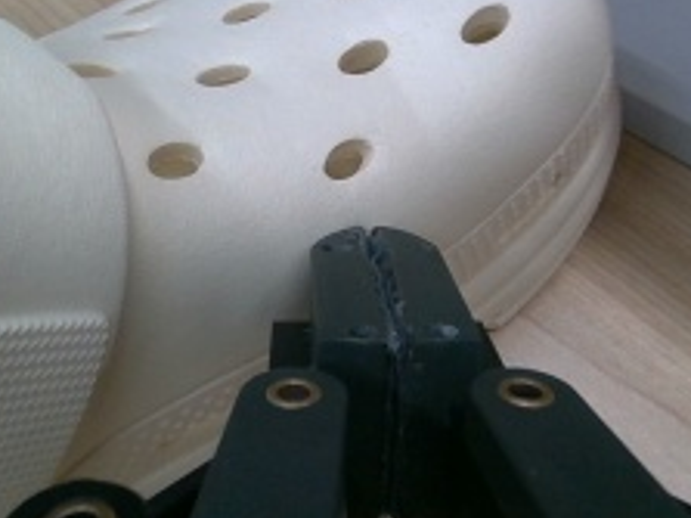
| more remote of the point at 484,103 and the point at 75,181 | the point at 484,103 |
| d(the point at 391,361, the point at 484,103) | 2.1 inches |
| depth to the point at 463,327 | 3.1 inches |
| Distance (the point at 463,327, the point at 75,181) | 1.8 inches |
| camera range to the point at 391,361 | 3.0 inches |
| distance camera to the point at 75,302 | 2.8 inches |
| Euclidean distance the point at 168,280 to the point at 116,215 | 0.5 inches |
